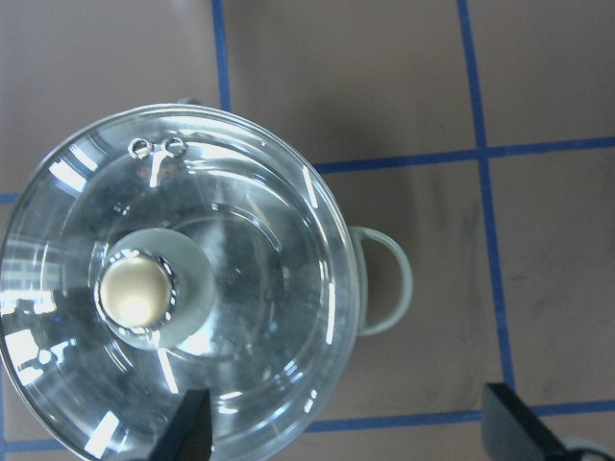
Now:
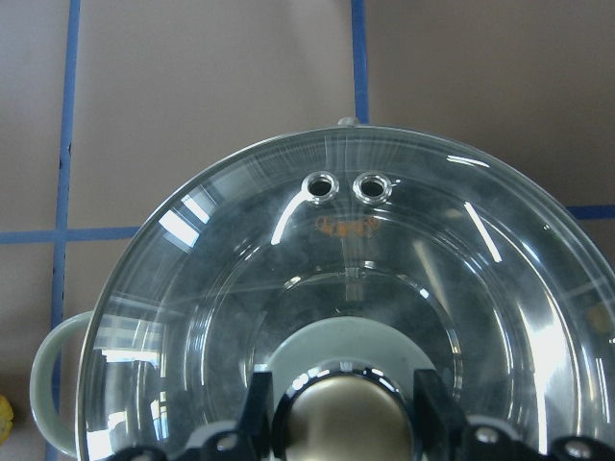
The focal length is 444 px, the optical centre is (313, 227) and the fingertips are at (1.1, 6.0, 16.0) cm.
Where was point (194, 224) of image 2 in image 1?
[63, 183]
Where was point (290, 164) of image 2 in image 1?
[121, 135]
